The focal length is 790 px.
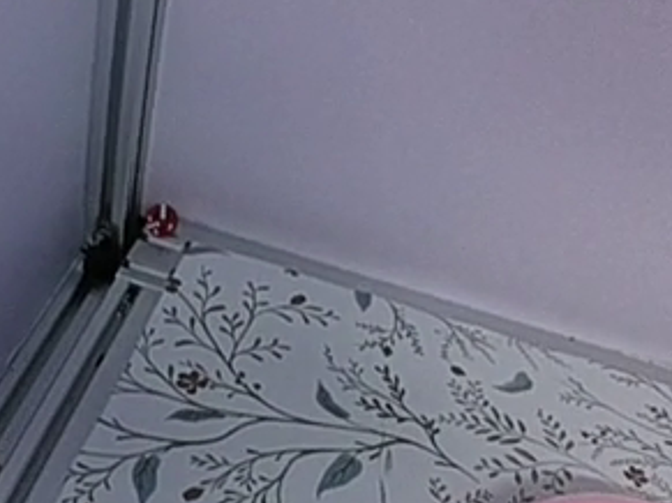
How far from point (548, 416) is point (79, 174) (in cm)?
31.8

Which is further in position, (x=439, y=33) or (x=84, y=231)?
(x=84, y=231)

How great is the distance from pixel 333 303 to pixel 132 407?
145 millimetres

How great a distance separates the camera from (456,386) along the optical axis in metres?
0.449

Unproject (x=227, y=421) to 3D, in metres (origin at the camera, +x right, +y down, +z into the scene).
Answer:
(-0.054, 0.086, 0.390)

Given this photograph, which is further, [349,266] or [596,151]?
[349,266]

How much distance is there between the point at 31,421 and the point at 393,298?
0.763 ft

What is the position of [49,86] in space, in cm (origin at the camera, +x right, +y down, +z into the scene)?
(-14.4, -8.4, 37.4)

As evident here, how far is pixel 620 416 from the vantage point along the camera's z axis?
46.1cm

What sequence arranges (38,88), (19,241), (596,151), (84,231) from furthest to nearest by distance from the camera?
(84,231), (596,151), (19,241), (38,88)

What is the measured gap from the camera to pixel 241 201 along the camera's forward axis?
505 millimetres

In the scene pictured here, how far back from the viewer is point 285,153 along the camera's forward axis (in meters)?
0.479

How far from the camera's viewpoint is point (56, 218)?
0.444 meters

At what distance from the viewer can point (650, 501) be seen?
415 mm

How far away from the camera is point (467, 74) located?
1.404 ft

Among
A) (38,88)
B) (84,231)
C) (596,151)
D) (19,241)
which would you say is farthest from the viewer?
(84,231)

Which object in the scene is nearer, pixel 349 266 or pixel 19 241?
pixel 19 241

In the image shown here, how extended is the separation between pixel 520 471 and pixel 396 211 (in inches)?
6.95

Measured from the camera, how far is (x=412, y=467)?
397mm

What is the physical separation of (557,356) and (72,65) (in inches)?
13.39

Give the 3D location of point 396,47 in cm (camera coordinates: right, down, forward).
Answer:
(3.5, -11.2, 42.5)

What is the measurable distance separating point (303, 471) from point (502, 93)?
0.756 feet

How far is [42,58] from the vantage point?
0.357 meters
